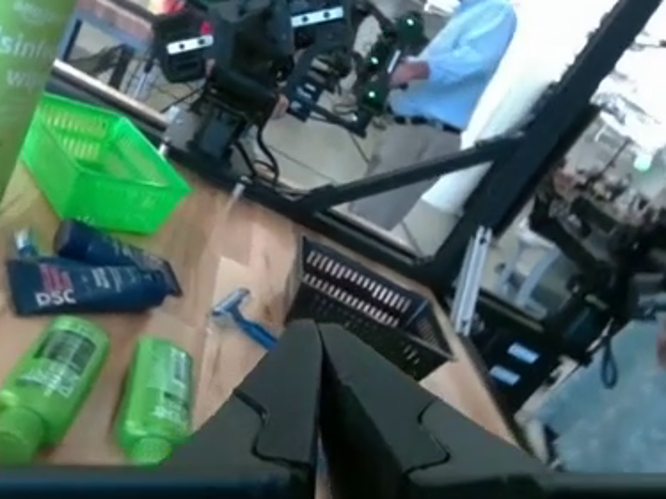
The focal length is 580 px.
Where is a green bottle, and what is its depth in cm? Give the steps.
Location: (38, 400)
Endpoints: (12, 370), (75, 417)
Span in the image = √((75 − 12)² + (417 − 370)²) = 79 px
Actual span ≈ 3.9 cm
Distance = focal length × actual span / span in the image = 580 × 3.9 / 79 = 28.6 cm
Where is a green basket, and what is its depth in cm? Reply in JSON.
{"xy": [112, 187], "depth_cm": 47.3}
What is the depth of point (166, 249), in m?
0.532
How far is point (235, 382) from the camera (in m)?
0.407
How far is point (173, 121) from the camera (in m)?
0.799
